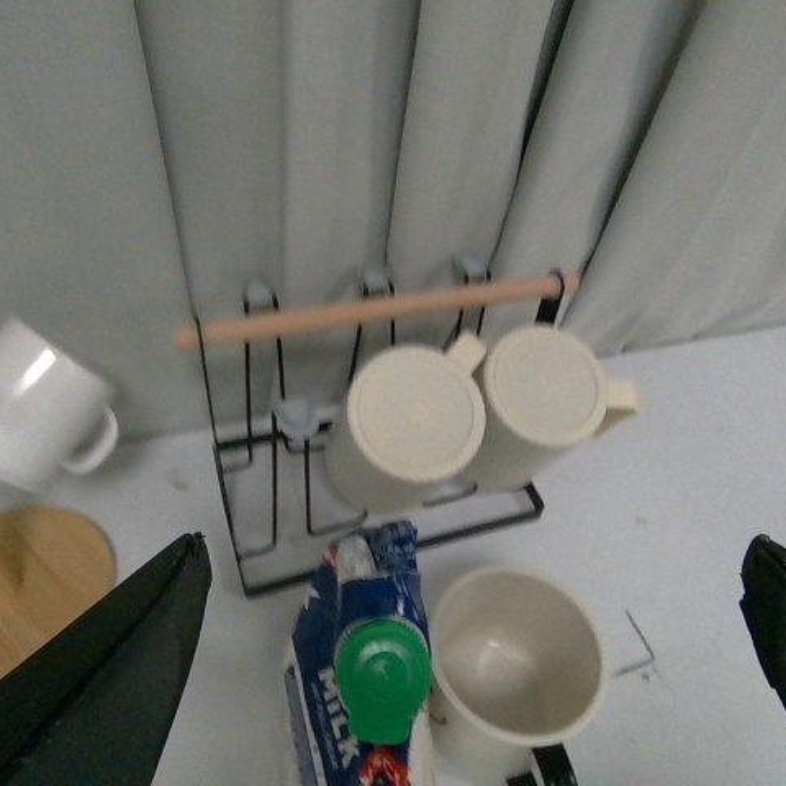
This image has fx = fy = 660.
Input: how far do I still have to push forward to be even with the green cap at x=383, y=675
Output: 55 millimetres
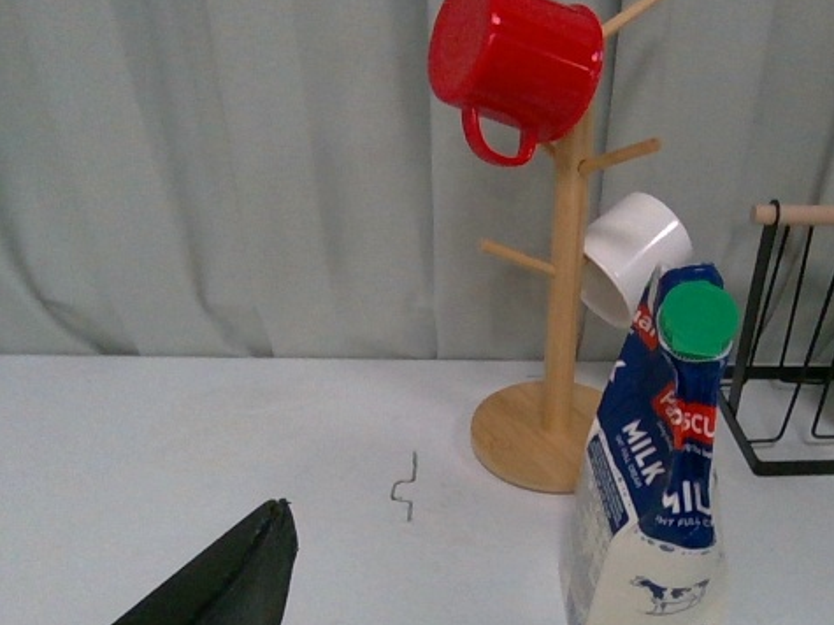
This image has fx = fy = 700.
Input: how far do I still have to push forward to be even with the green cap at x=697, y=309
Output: 176 millimetres
